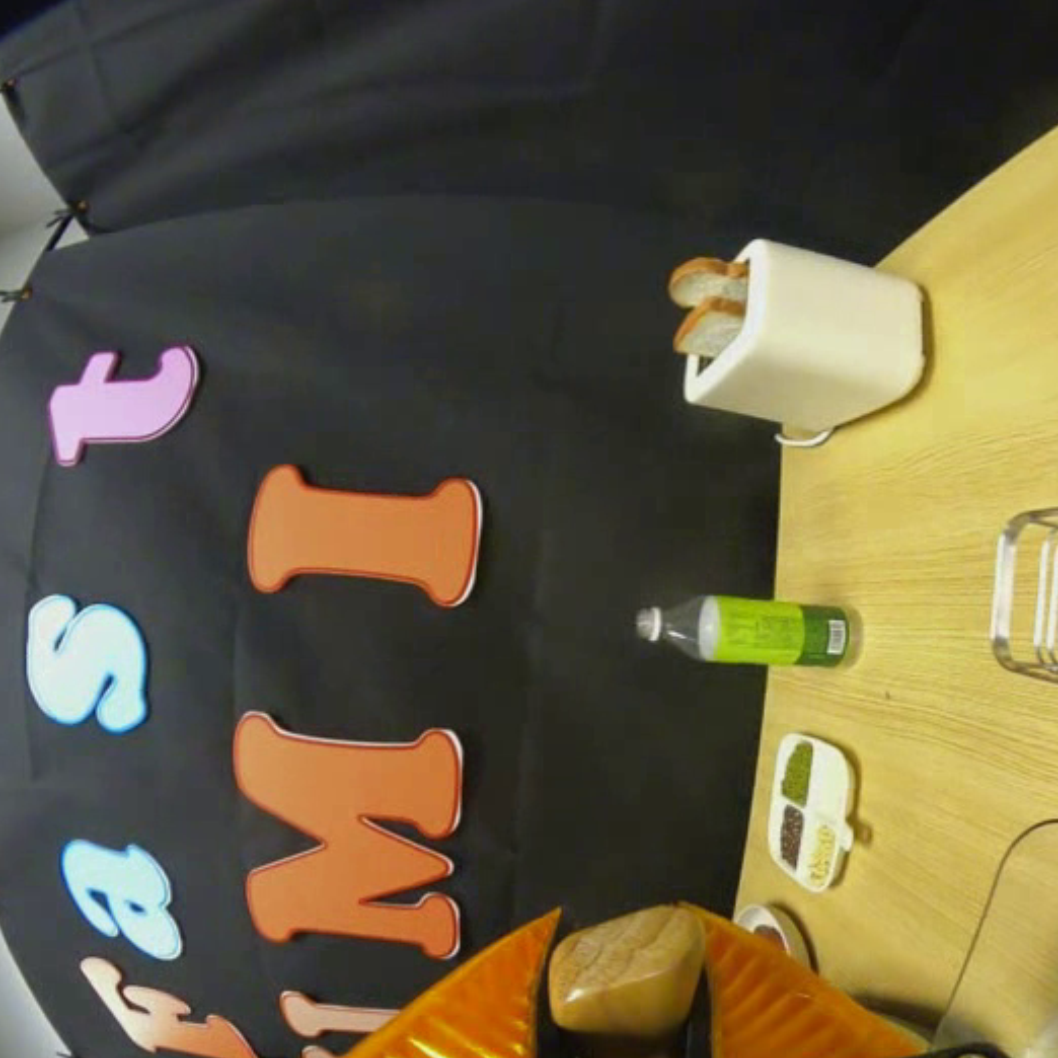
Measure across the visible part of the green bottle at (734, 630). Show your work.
Real span: about 19.6 cm
Edges: (636, 623), (851, 639)
Span in the image = sqrt((851 - 636)^2 + (639 - 623)^2) = 216 px
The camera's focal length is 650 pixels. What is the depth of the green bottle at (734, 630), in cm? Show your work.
Depth = focal length * real span / span in the image = 650 * 19.6 / 216 = 59.0 cm
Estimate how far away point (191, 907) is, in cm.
70.3
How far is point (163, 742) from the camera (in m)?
0.701
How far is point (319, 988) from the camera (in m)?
0.735
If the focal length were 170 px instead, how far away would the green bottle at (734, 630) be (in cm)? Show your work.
Depth = focal length * real span / span in the image = 170 * 19.6 / 216 = 15.4 cm
